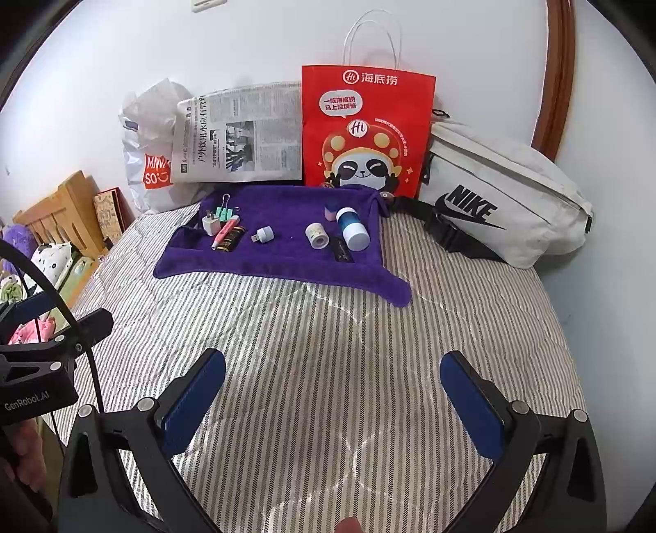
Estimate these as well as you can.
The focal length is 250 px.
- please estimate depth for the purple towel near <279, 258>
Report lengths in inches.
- 12.9 in.
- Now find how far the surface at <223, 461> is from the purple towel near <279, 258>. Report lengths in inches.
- 10.0 in.
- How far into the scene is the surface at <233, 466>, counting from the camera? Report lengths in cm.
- 17.9 cm.
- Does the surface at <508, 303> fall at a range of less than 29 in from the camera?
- Yes.
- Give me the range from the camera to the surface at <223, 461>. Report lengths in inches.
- 7.1 in.
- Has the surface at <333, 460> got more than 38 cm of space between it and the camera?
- No.
